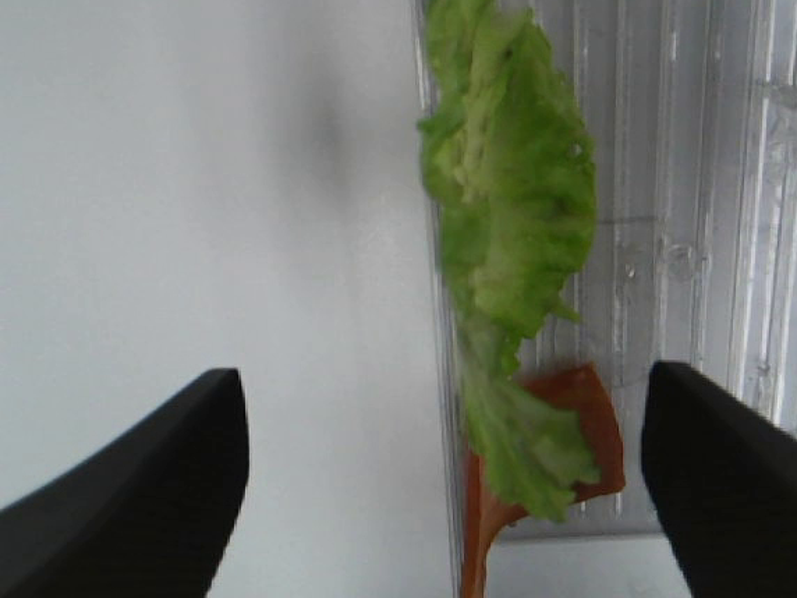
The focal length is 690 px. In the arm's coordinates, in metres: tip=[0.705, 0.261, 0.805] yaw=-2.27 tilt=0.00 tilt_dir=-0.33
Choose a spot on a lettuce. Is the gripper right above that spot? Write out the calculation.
Lettuce: pixel (509, 208)
Where the gripper would land: (439, 251)
Gap right in the image ≈ 0.017 m
Gap up in the image ≈ 0.017 m
Image right, in the arm's axes = (cos(yaw), sin(yaw)) = (cos(-2.27), sin(-2.27)) = (-0.644, -0.765)
Image up, in the arm's axes = (-sin(yaw), cos(yaw)) = (0.765, -0.644)
Move = gap right × image right + gap up × image up = 0.017 × (-0.644, -0.765) + 0.017 × (0.765, -0.644) = (0.002, -0.024) m
Target = tip + move = (0.705, 0.261) + (0.002, -0.024) = (0.707, 0.237) m
Distance to move = √(0.002² + (-0.024)²) = 0.024 m
Lined up (within 0.02 m)? 0.024 ≥ 0.02, so no
